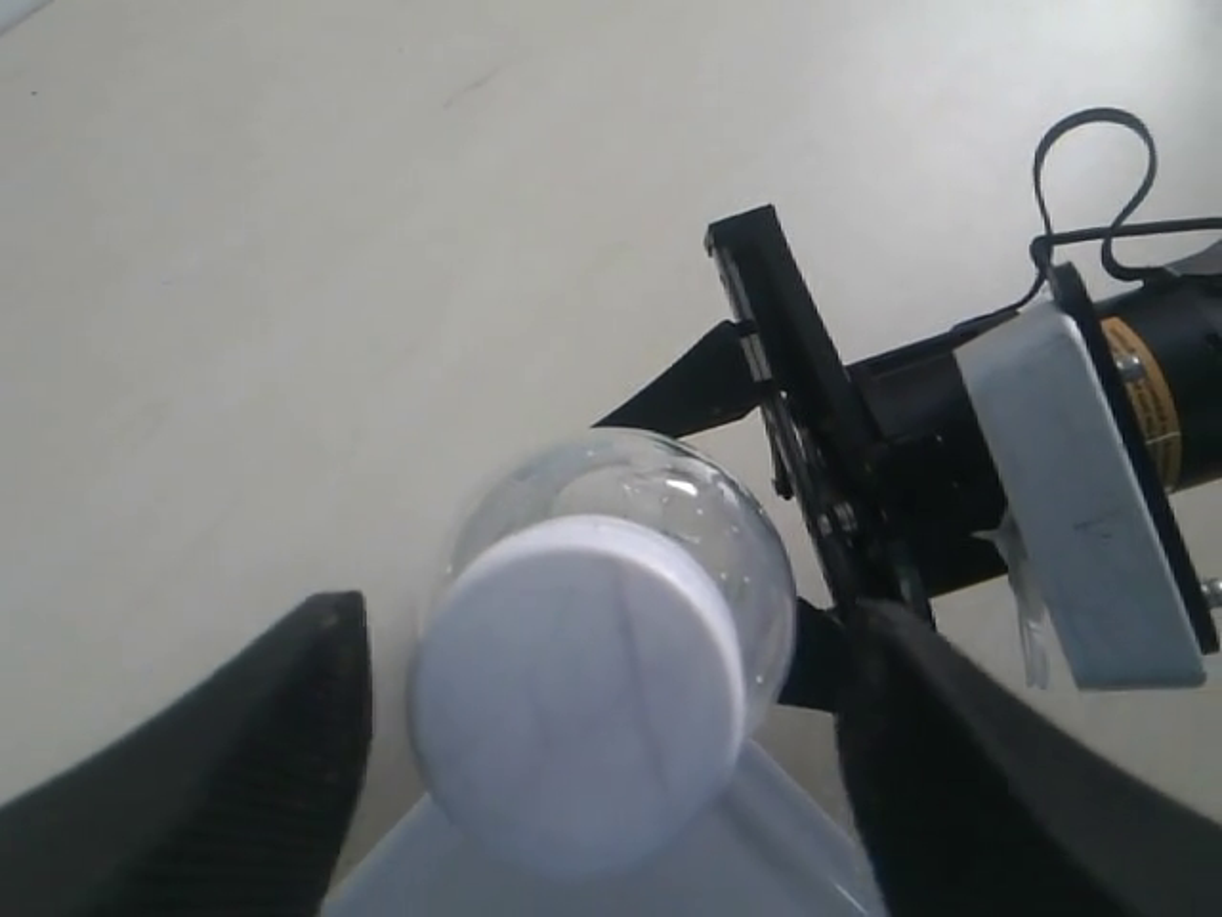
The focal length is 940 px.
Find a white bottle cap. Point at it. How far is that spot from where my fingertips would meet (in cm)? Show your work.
Where the fingertips would meet: at (620, 667), depth: about 12.0 cm
White bottle cap: at (579, 698), depth: about 9.8 cm
Ahead = object depth - fingertip depth = 9.8 - 12.0 = -2.2 cm
Right of the fingertips: about -0.5 cm
Down from the fingertips: about -0.3 cm
Straight-line distance = sqrt(ahead^2 + right^2 + down^2) = sqrt((-2.2)^2 + (-0.5)^2 + (-0.3)^2) = 2.3 cm
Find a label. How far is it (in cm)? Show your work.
Position in the image: (1152, 400)
Edge pixels: (1122, 321), (1179, 473)
Apparent span = sqrt((1179 - 1122)^2 + (473 - 321)^2) = 162 px
Actual span: about 3.8 cm
Distance from the camera = focal length * actual span / apparent span = 940 * 3.8 / 162 = 22.0 cm
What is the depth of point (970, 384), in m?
0.17
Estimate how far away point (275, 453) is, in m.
0.32
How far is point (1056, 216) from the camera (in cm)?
40.0
